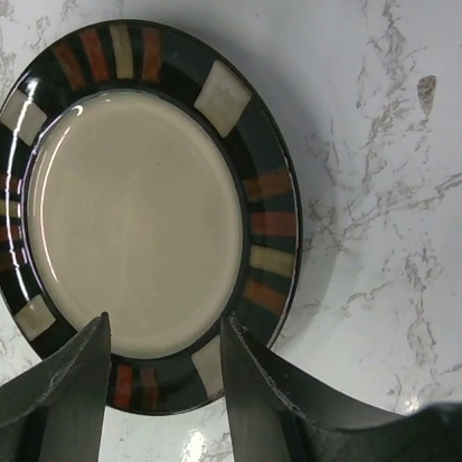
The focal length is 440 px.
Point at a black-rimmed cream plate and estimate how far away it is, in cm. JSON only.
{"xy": [141, 201], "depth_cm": 25.8}
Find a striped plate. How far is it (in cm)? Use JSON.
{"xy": [158, 59], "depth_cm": 22.1}
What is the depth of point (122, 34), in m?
0.225
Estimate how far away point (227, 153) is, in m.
0.216
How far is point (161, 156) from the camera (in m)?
0.243
